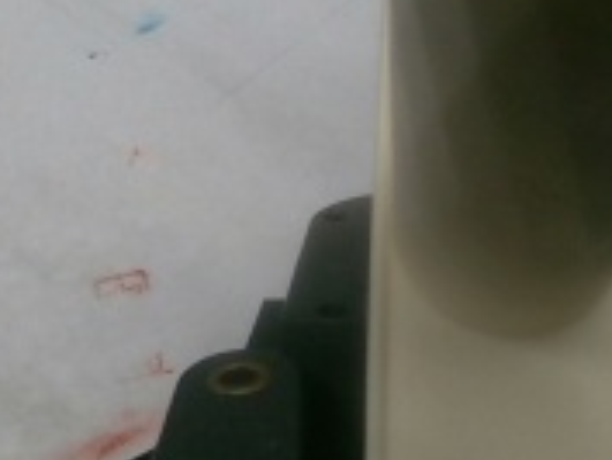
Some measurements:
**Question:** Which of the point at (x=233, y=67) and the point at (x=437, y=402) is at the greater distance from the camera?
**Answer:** My answer is the point at (x=233, y=67).

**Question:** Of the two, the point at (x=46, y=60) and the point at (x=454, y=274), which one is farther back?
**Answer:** The point at (x=46, y=60) is the farther one.

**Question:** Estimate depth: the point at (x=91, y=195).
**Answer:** 0.229 m or so.

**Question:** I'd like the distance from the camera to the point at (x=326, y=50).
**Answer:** 0.259 m.

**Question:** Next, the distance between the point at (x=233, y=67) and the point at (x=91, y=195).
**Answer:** About 0.064 m.

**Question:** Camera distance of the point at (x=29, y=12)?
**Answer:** Depth: 0.280 m.

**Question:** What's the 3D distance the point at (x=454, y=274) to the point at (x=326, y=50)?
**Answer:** Looks like 0.195 m.

